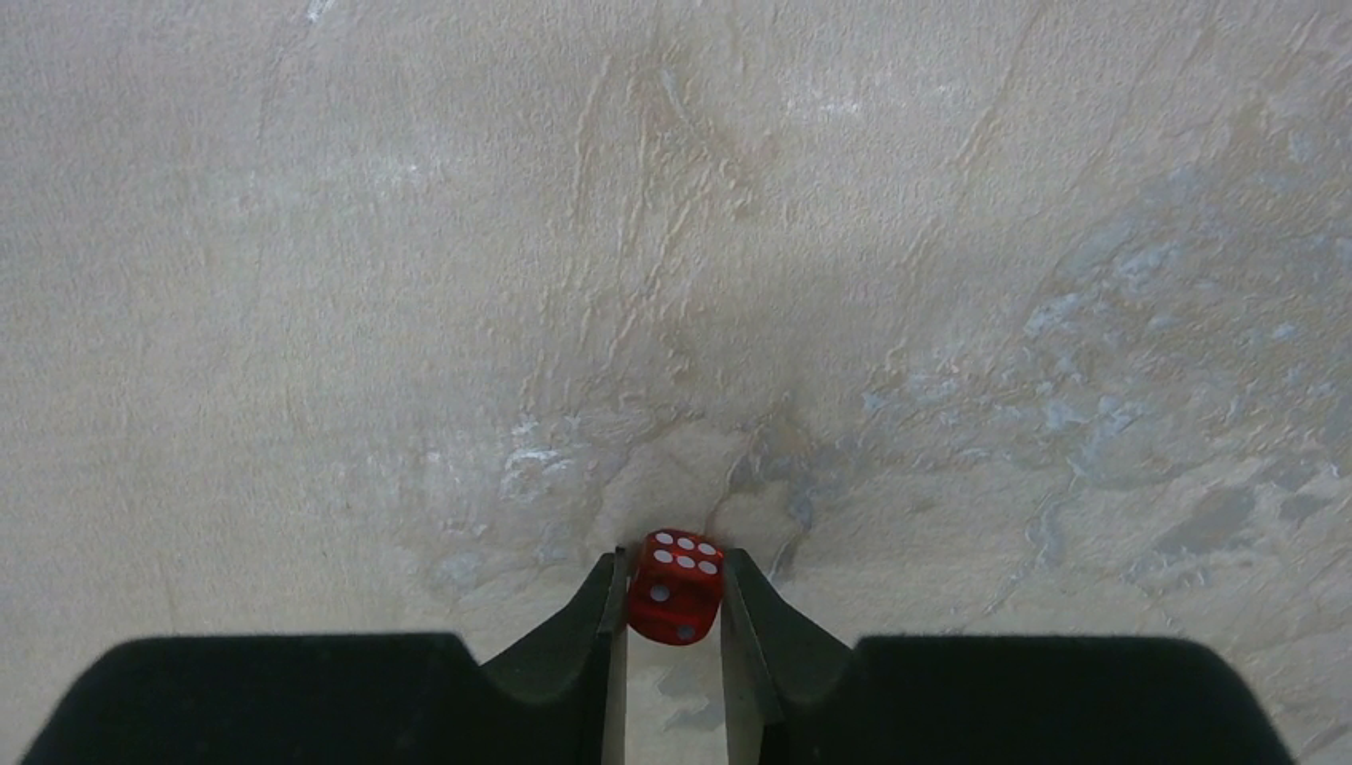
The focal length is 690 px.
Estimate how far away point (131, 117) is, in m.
0.12
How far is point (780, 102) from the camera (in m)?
0.12
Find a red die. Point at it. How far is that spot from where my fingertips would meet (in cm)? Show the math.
Where the fingertips would meet: pixel (677, 561), depth ≈ 14.6 cm
Red die: pixel (678, 577), depth ≈ 14.1 cm
Forward = object depth - fingertip depth = 14.1 - 14.6 = -0.5 cm
Right of the fingertips ≈ 0.0 cm
Down from the fingertips ≈ 0.2 cm
Straight-line distance = √(forward² + right² + down²) = √((-0.5)² + 0.0² + 0.2²) = 0.5 cm
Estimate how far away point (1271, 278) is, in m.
0.13
